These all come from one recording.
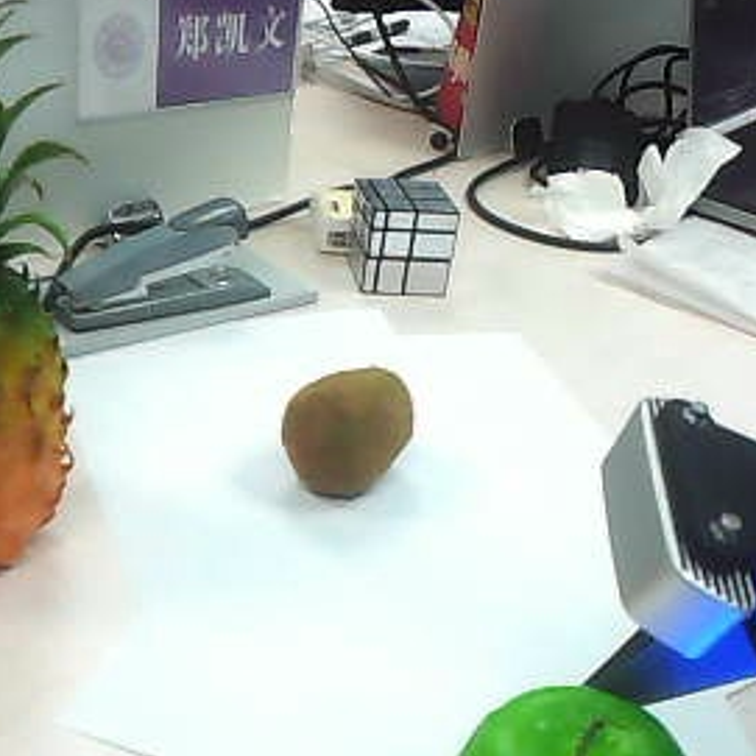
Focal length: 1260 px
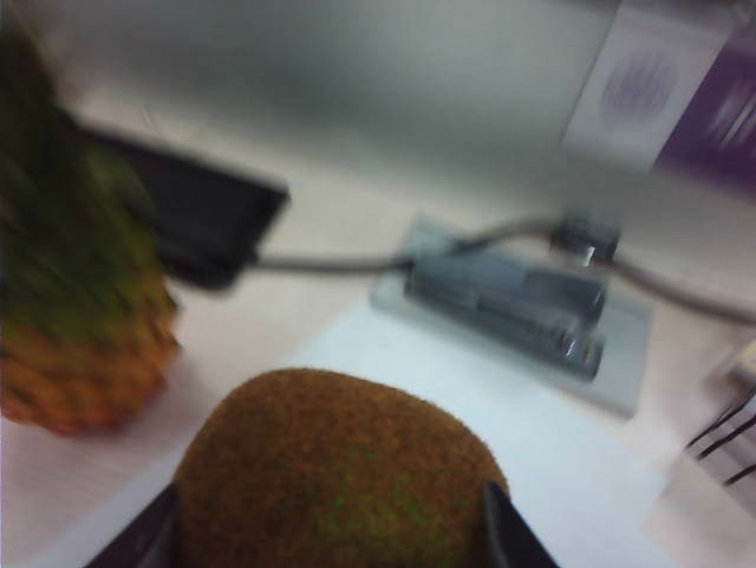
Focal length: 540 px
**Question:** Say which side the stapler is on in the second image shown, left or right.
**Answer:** right

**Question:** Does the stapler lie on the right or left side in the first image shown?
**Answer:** left

